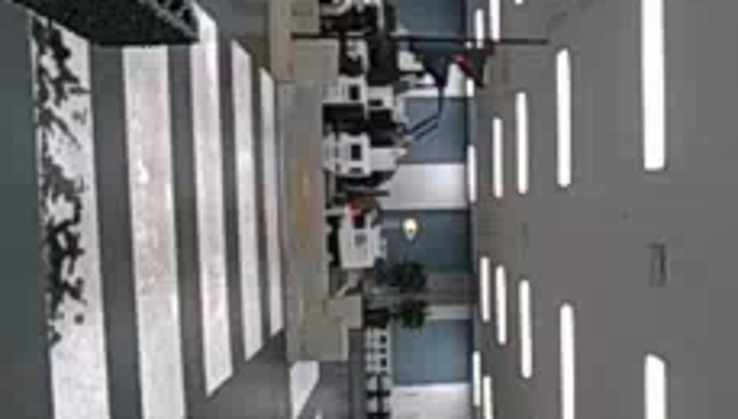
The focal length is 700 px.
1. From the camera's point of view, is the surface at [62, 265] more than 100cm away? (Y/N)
Y
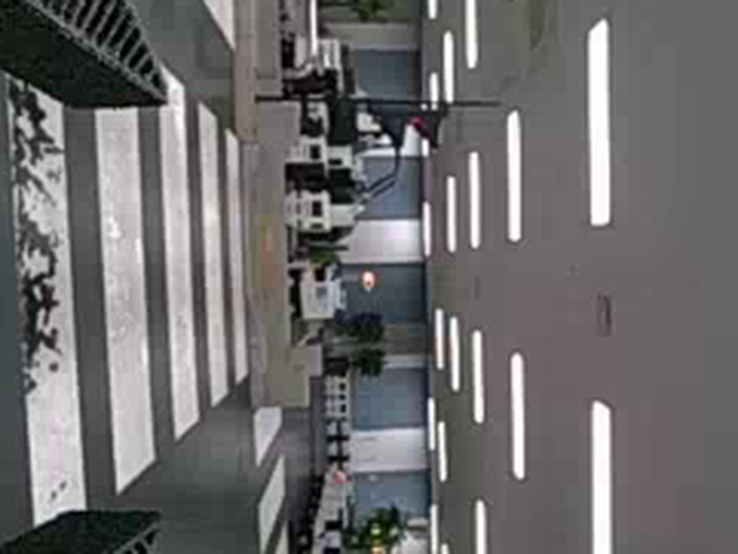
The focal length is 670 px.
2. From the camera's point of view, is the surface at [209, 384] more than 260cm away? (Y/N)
Y
